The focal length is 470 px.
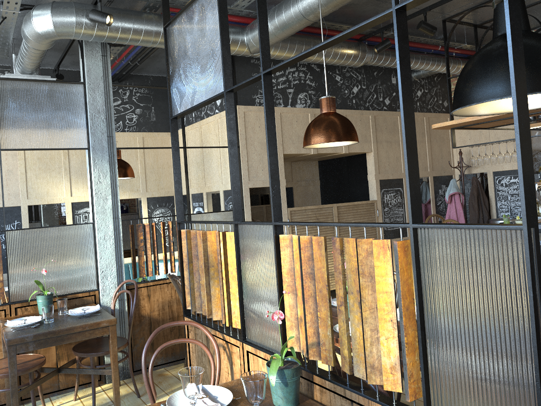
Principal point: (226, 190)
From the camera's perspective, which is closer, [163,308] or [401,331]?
[401,331]

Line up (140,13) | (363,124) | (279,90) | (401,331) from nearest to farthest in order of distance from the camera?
(401,331)
(140,13)
(279,90)
(363,124)

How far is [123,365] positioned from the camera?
13.7ft

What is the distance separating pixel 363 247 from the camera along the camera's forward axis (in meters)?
1.60

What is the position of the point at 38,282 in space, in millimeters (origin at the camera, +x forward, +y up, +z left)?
(3753, -738, 1513)

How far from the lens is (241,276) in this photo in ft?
7.68

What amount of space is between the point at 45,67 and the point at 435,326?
18.1ft

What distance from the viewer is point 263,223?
211 cm

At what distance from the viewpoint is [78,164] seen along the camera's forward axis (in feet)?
19.1

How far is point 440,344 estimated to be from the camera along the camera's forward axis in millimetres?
1361

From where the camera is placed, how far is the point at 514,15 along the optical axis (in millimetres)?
1135

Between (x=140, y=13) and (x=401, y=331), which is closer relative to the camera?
(x=401, y=331)

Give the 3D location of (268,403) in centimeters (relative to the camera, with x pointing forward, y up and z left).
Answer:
(184, -84, -17)

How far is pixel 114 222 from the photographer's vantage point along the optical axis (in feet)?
13.8

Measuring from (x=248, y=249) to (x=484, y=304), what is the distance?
1186 millimetres

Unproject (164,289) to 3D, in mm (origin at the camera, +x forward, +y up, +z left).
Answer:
(4438, -938, 591)

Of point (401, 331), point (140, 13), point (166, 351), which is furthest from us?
point (166, 351)

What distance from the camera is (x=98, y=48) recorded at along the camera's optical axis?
166 inches

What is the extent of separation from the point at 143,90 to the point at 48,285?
3.22 meters

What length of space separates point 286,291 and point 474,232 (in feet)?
3.00

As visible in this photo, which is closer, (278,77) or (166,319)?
(166,319)

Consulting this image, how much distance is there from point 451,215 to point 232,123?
4900mm

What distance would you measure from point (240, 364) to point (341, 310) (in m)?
0.86
